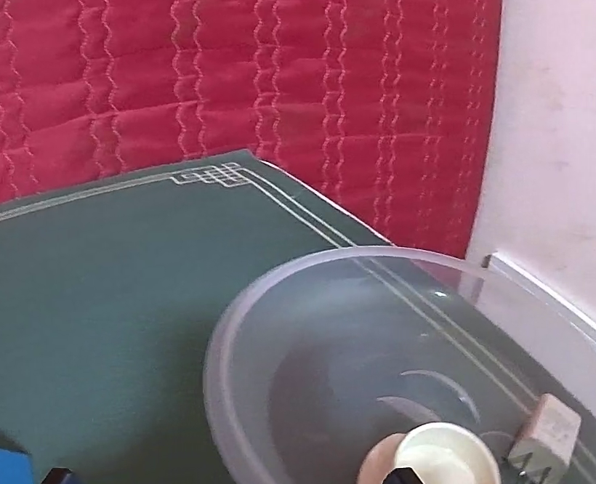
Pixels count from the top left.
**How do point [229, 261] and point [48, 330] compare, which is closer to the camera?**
point [48, 330]

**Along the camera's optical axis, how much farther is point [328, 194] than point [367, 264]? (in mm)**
357

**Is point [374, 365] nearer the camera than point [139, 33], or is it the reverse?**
point [374, 365]

